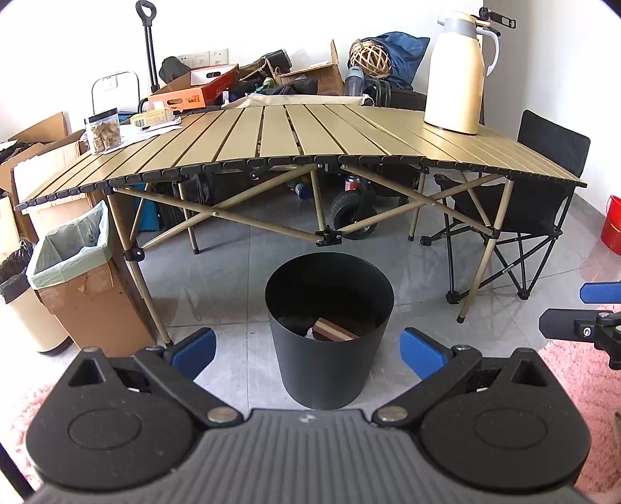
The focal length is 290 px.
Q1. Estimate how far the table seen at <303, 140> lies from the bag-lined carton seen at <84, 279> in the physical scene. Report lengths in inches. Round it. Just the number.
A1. 20

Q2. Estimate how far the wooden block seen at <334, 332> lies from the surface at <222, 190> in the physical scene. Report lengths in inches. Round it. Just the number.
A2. 44

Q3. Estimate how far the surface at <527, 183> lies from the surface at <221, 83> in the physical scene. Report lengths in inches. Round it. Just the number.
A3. 42

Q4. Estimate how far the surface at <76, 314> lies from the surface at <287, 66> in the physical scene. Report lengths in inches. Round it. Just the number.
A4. 47

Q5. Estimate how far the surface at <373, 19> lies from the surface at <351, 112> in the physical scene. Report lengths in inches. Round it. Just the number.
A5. 35

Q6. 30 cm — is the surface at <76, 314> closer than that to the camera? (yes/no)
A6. no

